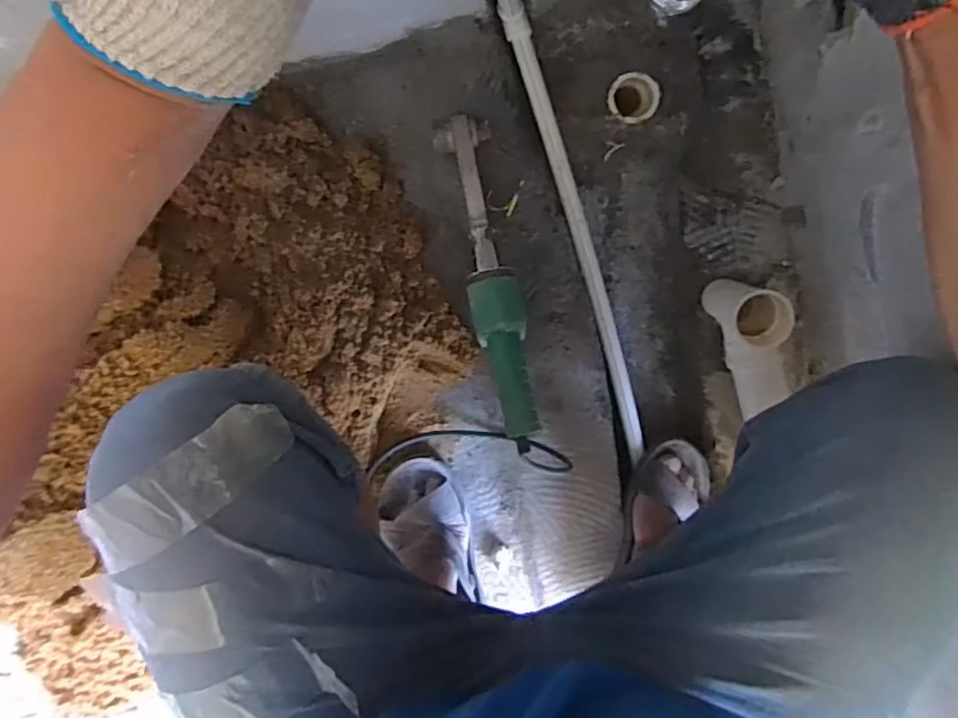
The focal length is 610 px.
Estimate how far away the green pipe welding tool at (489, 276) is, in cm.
62.9
